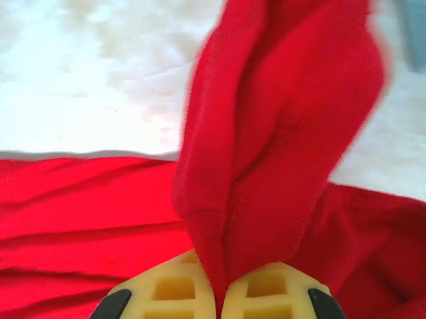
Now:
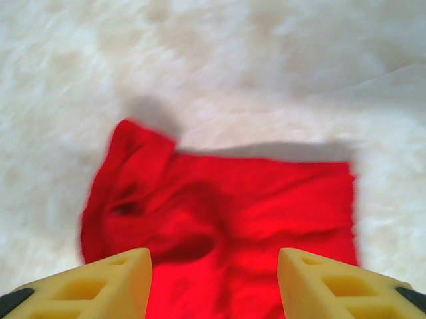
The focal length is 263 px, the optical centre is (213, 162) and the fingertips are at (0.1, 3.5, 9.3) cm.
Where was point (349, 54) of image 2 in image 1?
[157, 45]
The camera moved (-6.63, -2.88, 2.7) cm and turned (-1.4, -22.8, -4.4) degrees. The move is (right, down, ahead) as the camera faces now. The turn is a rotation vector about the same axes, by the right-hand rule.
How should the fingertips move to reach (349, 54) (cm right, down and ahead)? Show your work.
Match in image 1: (157, 45)
Lens distortion: small
Without the rotation = (157, 45) rotated by (1.4, 22.8, 4.4) degrees = (273, 37)
Disparity in x = 273 - 349 = -76 px
Pixels from centre = 273 - 213 = 60 px
Depth = (focal length × move right - pixels from centre × move ahead) / disparity = (263 × (-6.63) - 60 × 2.7) / (-76) = (-1743.69 - 162) / (-76) = -1905.69 / (-76) = 25.1 cm
Right of the camera ≈ 13.3 cm
Down from the camera ≈ -10.4 cm
From the fingertips = (right, down, depth) - fingertips = (13.3, -10.4, 25.1) - (0.1, 3.5, 9.3) = (13.2, -13.9, 15.8) cm
Between the fingers? no
